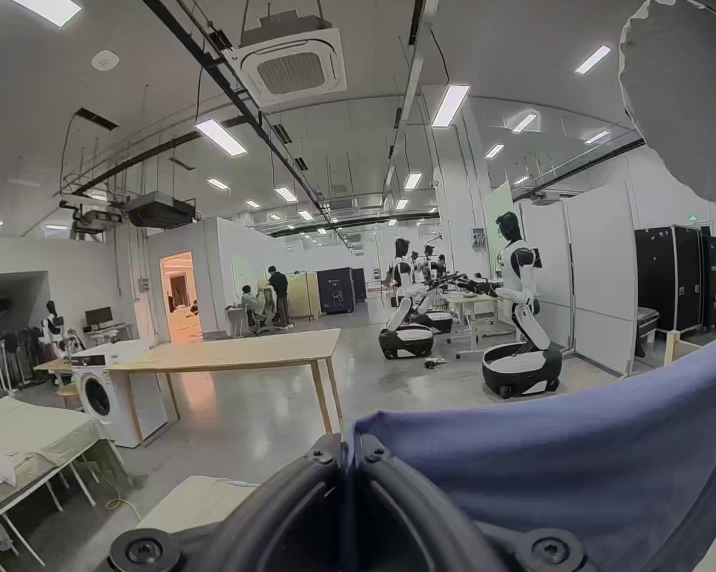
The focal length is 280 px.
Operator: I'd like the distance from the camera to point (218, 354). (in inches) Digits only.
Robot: 67.9
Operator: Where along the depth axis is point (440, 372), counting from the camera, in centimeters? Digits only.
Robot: 295.4
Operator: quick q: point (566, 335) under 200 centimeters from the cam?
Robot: no
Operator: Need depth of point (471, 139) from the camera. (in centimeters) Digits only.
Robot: 530.8
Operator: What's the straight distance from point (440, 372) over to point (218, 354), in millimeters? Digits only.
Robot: 2284
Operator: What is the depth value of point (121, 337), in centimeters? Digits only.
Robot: 530.1
